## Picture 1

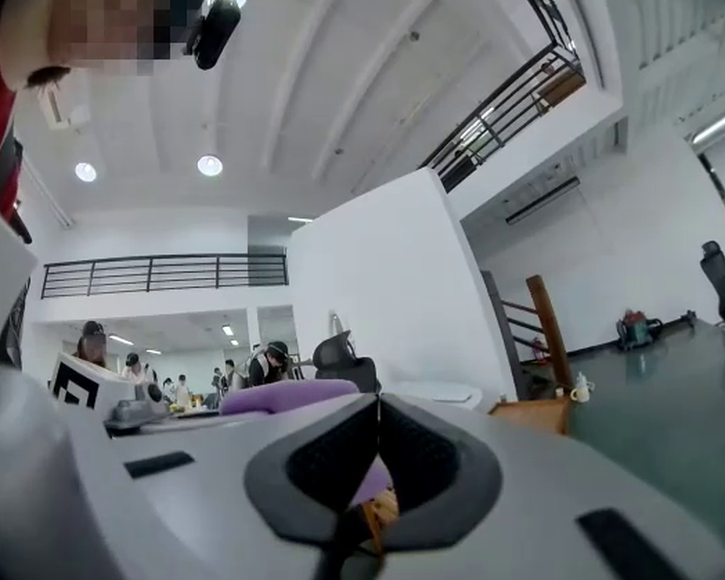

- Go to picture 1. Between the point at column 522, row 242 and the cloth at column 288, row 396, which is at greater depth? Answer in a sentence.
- The point at column 522, row 242 is the farther one.
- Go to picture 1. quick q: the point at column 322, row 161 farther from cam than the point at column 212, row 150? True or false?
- true
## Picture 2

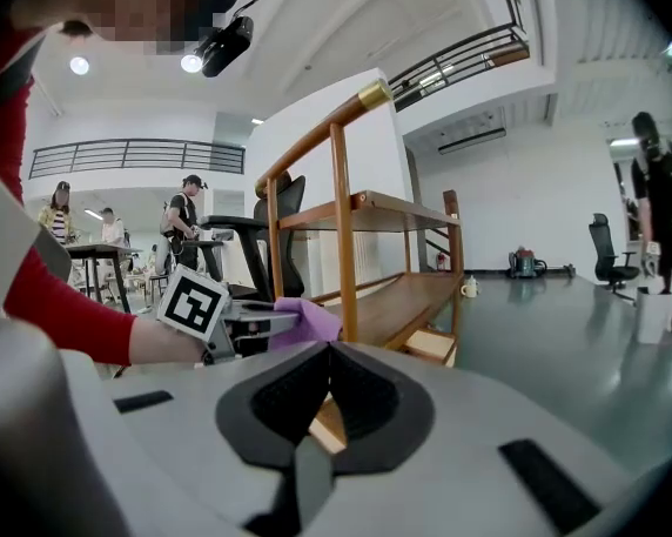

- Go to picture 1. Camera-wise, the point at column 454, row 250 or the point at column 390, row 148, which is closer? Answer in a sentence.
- The point at column 454, row 250 is closer.
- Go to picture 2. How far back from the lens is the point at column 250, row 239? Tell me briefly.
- Depth: 0.53 m.
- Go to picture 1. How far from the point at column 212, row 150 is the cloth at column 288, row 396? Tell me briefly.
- Roughly 5.65 m.
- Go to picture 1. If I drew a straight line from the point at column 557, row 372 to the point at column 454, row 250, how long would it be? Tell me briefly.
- Looks like 1.72 m.
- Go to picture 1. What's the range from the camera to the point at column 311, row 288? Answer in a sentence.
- Its depth is about 2.85 m.
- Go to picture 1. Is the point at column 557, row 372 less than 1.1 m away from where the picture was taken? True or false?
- false
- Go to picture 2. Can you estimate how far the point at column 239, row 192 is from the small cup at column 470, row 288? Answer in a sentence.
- They're about 4.51 m apart.
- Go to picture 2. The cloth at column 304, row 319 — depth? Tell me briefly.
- 0.28 m, roughly.
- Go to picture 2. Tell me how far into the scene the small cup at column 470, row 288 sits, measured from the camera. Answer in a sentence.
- It's about 1.57 m away.
